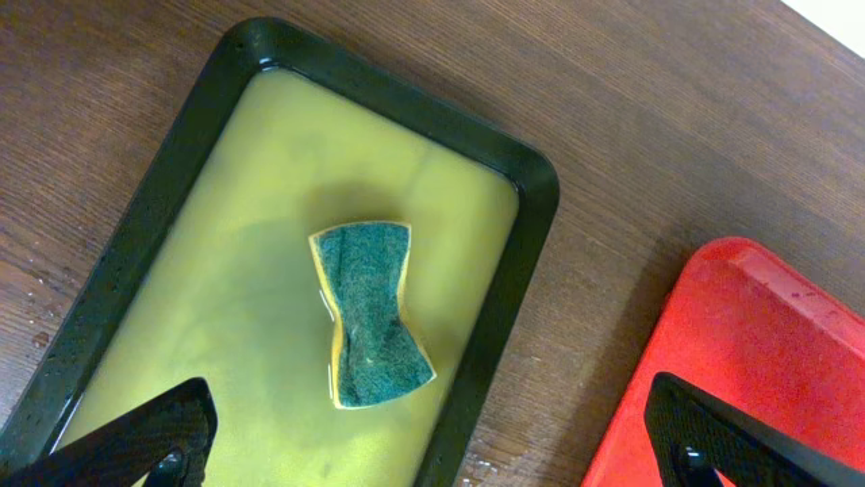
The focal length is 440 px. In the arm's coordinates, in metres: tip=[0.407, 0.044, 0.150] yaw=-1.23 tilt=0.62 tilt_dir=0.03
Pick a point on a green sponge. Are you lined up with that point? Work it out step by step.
Green sponge: at (380, 360)
Spot straight below the gripper: (376, 342)
Error right in the picture ≈ 0.002 m
Error up in the picture ≈ -0.008 m
Picture right, in the arm's axes = (cos(yaw), sin(yaw)) = (cos(-1.23), sin(-1.23)) = (0.334, -0.942)
Picture up, in the arm's axes = (-sin(yaw), cos(yaw)) = (0.942, 0.334)
Move = error right * picture right + error up * picture up = 0.002 * (0.334, -0.942) + (-0.008) * (0.942, 0.334) = (-0.007, -0.005) m
New position = tip + move = (0.407, 0.044) + (-0.007, -0.005) = (0.400, 0.039) m
Length of the move = sqrt((-0.007)^2 + (-0.005)^2) = 0.009 m
Lined up (within 0.02 m)? 0.009 < 0.02, so yes
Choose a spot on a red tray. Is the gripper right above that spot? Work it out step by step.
Red tray: at (758, 337)
Spot straight below the gripper: (376, 342)
Error right in the picture ≈ 0.273 m
Error up in the picture ≈ -0.003 m
Picture right, in the arm's axes = (cos(yaw), sin(yaw)) = (cos(-1.23), sin(-1.23)) = (0.334, -0.942)
Picture up, in the arm's axes = (-sin(yaw), cos(yaw)) = (0.942, 0.334)
Move = error right * picture right + error up * picture up = 0.273 * (0.334, -0.942) + (-0.003) * (0.942, 0.334) = (0.088, -0.258) m
New position = tip + move = (0.407, 0.044) + (0.088, -0.258) = (0.495, -0.214) m
Length of the move = sqrt(0.088^2 + (-0.258)^2) = 0.273 m
Lined up (within 0.02 m)? 0.273 >= 0.02, so no
